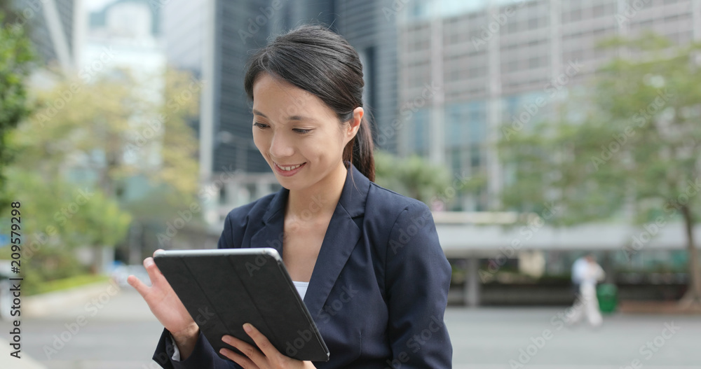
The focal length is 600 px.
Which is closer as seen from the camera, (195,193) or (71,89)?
(71,89)

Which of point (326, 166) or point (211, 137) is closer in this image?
point (326, 166)

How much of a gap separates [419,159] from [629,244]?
10076mm

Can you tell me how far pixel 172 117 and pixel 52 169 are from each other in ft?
18.2

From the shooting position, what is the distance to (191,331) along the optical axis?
4.72 feet

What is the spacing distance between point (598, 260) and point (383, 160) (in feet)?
38.3

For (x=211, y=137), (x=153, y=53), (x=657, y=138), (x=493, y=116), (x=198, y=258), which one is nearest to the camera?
(x=198, y=258)

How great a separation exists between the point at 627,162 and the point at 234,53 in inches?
1219

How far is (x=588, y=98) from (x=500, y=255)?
750 cm

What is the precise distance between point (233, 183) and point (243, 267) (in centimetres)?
4007

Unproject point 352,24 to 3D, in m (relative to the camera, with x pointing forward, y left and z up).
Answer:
(24.12, -0.07, 6.39)

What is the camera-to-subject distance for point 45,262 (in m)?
24.2

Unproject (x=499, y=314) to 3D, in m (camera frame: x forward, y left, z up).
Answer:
(18.72, -4.62, -4.04)

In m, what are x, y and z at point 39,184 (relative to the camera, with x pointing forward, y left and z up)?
(21.83, 11.24, 0.00)

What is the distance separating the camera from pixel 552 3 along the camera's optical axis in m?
34.7

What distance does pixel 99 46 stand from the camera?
6194 centimetres

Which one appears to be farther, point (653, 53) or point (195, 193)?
point (195, 193)

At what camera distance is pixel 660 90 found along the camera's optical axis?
1692cm

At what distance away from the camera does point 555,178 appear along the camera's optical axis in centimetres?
1934

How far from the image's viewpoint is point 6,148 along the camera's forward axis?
24.6 ft

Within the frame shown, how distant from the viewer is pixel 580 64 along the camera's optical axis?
31.8 metres

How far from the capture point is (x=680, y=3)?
101 feet

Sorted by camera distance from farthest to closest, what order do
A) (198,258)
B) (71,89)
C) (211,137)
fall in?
(211,137)
(71,89)
(198,258)
